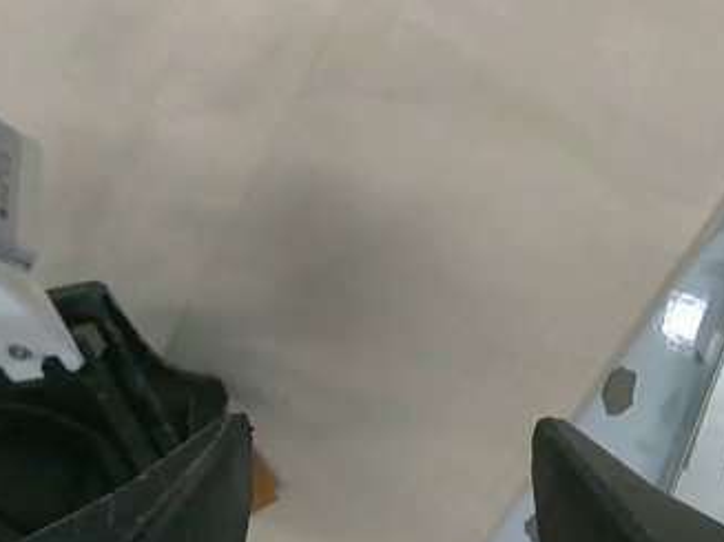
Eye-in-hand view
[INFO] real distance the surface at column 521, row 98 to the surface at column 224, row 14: 12cm
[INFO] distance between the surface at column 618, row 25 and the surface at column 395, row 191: 10cm
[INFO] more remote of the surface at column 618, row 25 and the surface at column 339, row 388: the surface at column 339, row 388
